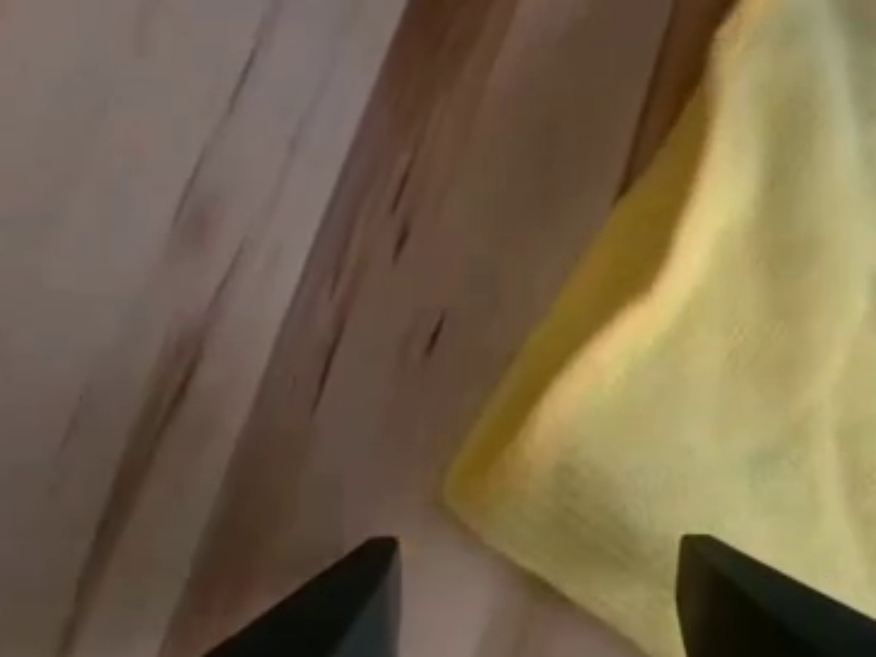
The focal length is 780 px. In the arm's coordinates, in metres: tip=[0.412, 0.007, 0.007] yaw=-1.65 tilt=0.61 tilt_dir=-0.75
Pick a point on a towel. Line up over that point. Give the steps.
Towel: at (845, 410)
Where the gripper would land: (492, 563)
Gap right in the image ≈ 0.077 m
Gap up in the image ≈ 0.029 m
Image right, in the arm's axes = (cos(yaw), sin(yaw)) = (cos(-1.65), sin(-1.65)) = (-0.079, -0.997)
Image up, in the arm's axes = (-sin(yaw), cos(yaw)) = (0.997, -0.079)
Move = gap right × image right + gap up × image up = 0.077 × (-0.079, -0.997) + 0.029 × (0.997, -0.079) = (0.023, -0.079) m
Target = tip + move = (0.412, 0.007) + (0.023, -0.079) = (0.435, -0.072) m
Length of the move = √(0.023² + (-0.079)²) = 0.082 m
Lined up before the move (within 0.02 m)? 0.082 ≥ 0.02, so no
